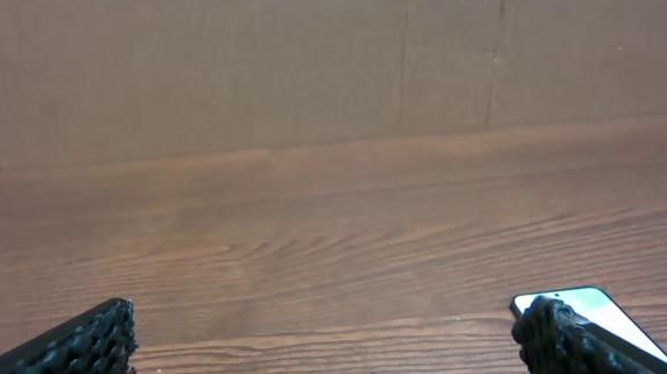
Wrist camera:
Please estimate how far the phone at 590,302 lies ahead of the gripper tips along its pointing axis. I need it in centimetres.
15.3
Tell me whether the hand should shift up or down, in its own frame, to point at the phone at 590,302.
down
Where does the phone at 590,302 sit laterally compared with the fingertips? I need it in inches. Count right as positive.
8.5
